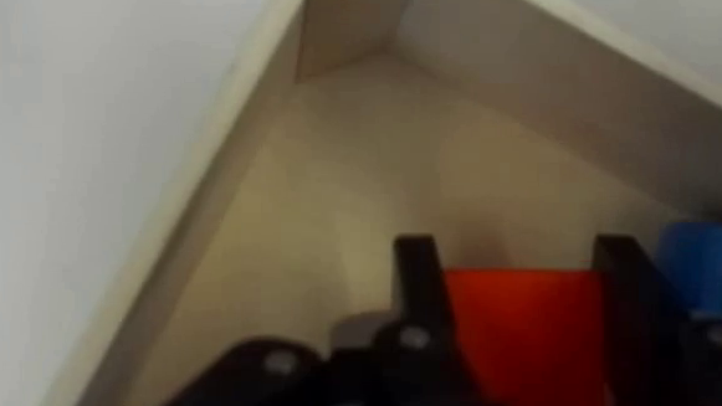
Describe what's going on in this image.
A black gripper has a bright red block between its fingers over a pale wooden box, with something blue at the right edge.

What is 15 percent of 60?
9

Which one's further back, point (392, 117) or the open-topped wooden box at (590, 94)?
Point (392, 117)

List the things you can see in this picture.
wooden box, black gripper, red block, blue object

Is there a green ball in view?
No, there is no green ball in view.

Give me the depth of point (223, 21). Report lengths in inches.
Approximately 7.8 inches

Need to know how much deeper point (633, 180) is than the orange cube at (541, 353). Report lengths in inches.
Approximately 1.4 inches

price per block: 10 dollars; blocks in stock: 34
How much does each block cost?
10 dollars

